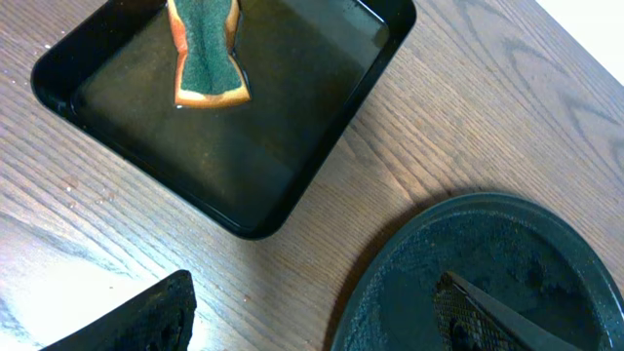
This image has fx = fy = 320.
Looking through the camera, the sponge at (206, 58) is about 23.9 centimeters away.
Seen from the camera, the spot at (88, 223) lies at a depth of 22.2 centimeters.
The picture puts the spot at (253, 207) at a depth of 25.9 centimeters.
The spot at (65, 173) sits 22.3 centimeters from the camera.
Checking the spot at (236, 157) against the spot at (507, 224), the one with less depth is the spot at (236, 157).
Along the camera's viewing axis, the spot at (505, 177) is 34.9 centimeters out.
The camera sees the spot at (475, 203) at a depth of 31.4 centimeters.
